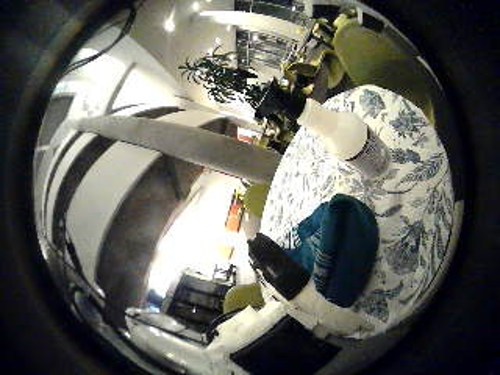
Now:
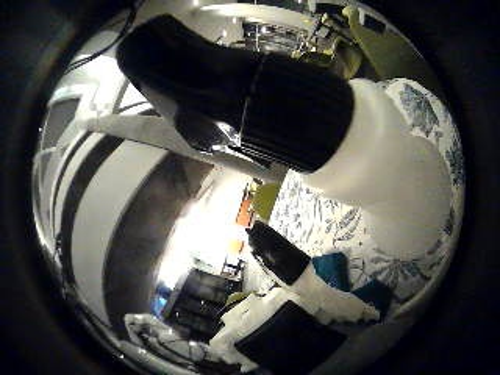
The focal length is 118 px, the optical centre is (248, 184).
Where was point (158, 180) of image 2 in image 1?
[150, 181]
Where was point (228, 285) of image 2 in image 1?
[221, 290]
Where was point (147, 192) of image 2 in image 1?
[140, 192]
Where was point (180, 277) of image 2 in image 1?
[171, 283]
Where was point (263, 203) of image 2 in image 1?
[253, 202]
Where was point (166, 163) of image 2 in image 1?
[158, 164]
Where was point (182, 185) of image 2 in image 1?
[172, 187]
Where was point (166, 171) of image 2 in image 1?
[158, 172]
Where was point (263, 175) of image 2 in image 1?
[252, 176]
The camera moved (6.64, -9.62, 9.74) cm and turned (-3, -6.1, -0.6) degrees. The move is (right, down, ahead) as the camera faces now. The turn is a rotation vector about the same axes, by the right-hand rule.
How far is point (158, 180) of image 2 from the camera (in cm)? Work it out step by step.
Same point in image 1: (150, 181)
Lens distortion: too large to triangulate
Depth ~ 178.8 cm
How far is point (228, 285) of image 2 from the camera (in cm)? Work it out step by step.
Same point in image 1: (221, 290)
Lens distortion: too large to triangulate
Depth ~ 311.0 cm
